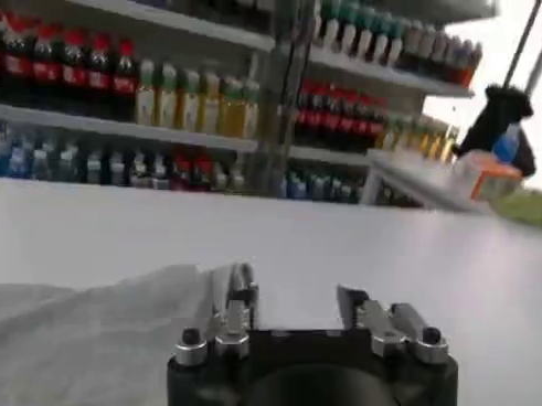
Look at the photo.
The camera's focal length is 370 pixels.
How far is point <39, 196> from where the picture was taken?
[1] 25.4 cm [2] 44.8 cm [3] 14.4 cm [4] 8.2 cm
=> 2
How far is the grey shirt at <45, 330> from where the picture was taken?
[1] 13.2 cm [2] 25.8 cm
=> 2
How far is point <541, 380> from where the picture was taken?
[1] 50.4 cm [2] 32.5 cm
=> 2
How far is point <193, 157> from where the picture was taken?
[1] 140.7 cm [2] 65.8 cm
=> 1
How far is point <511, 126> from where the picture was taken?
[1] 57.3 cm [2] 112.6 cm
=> 2
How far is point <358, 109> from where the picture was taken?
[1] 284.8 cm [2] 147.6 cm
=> 2
